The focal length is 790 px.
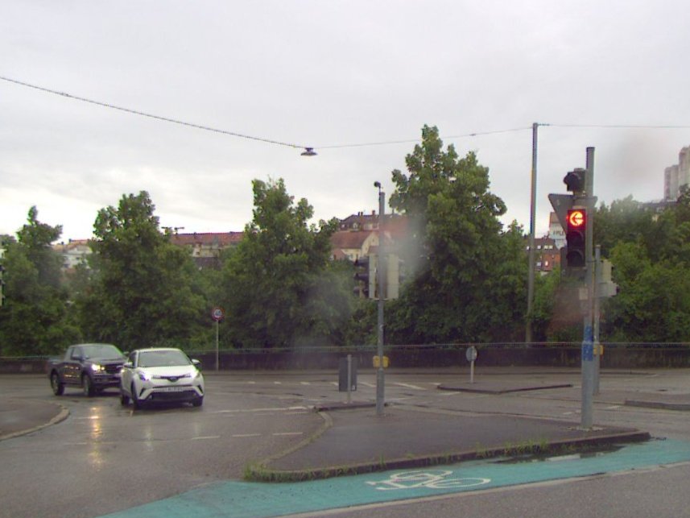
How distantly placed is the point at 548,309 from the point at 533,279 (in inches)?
78.3

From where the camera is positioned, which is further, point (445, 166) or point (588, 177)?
point (445, 166)

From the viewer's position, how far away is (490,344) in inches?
1261

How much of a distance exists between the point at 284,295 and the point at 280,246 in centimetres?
336

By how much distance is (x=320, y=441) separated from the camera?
1011 cm

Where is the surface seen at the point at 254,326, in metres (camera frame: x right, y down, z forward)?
(-4.70, 3.37, 40.59)

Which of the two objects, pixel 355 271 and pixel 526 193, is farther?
pixel 526 193

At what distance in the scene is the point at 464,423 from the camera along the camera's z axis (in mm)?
11906

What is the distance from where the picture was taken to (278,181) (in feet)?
135

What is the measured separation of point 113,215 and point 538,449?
3907 cm

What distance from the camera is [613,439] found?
1077 cm

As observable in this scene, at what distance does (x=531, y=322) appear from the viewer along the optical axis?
31752 millimetres

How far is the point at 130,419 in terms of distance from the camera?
15618mm

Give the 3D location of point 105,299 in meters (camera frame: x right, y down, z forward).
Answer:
(-13.32, 2.16, 43.99)

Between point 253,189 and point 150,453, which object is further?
point 253,189

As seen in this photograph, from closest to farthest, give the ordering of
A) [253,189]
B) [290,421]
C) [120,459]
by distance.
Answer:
1. [120,459]
2. [290,421]
3. [253,189]

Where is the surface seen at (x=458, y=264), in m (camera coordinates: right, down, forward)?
(4.73, 0.24, 33.26)

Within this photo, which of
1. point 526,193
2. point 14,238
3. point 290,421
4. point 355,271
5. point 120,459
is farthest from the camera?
point 14,238

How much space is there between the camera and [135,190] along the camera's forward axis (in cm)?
4552

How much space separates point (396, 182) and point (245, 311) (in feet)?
37.8

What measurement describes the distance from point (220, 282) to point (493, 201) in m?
14.7

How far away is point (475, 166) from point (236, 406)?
69.8 feet

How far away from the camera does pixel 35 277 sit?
1919 inches
